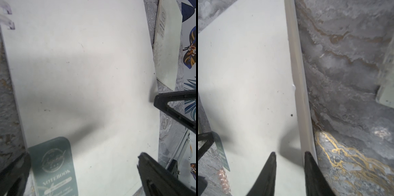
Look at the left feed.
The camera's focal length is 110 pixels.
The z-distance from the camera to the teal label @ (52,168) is eleven centimetres.
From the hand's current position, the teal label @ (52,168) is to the left.
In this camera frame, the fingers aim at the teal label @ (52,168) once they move down.
